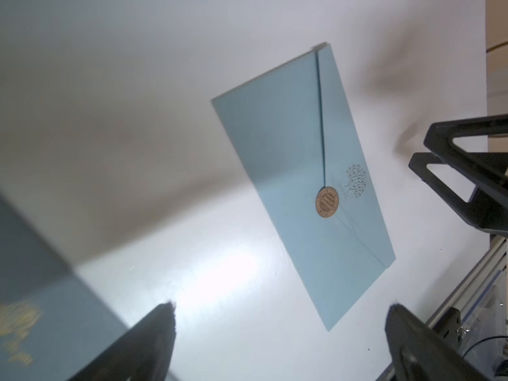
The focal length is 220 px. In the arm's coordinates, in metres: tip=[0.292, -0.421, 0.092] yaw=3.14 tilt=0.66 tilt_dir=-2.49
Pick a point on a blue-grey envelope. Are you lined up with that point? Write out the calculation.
Blue-grey envelope: pixel (285, 115)
Going straight down, the gripper lands at: (226, 258)
Error right in the picture: about 0.047 m
Error up in the picture: about 0.098 m
Picture right, in the arm's axes = (cos(yaw), sin(yaw)) = (cos(3.14), sin(3.14)) = (-1.000, 0.002)
Picture up, in the arm's axes = (-sin(yaw), cos(yaw)) = (-0.002, -1.000)
Move = error right * picture right + error up * picture up = 0.047 * (-1.000, 0.002) + 0.098 * (-0.002, -1.000) = (-0.047, -0.098) m
Target = tip + move = (0.292, -0.421) + (-0.047, -0.098) = (0.245, -0.519) m
Distance to move = sqrt((-0.047)^2 + (-0.098)^2) = 0.109 m
Lined up (within 0.02 m)? 0.109 >= 0.02, so no
